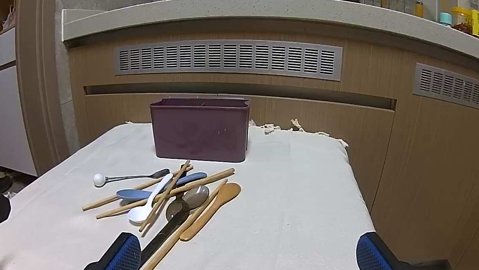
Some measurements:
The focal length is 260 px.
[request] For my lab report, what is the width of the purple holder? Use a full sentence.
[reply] The purple holder is approximately 0.183 metres in width.
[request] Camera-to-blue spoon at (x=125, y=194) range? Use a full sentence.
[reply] The estimated depth of the blue spoon at (x=125, y=194) from the camera is 0.339 metres.
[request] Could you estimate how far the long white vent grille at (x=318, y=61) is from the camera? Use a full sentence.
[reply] Measured from the camera, the long white vent grille at (x=318, y=61) is 0.546 metres away.
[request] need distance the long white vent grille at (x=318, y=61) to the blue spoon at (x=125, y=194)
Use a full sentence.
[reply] distance from the long white vent grille at (x=318, y=61) to the blue spoon at (x=125, y=194) is roughly 0.479 metres
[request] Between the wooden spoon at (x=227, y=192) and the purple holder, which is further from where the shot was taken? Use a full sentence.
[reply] Between the purple holder and the wooden spoon at (x=227, y=192), the greater distance from the camera belongs to the purple holder.
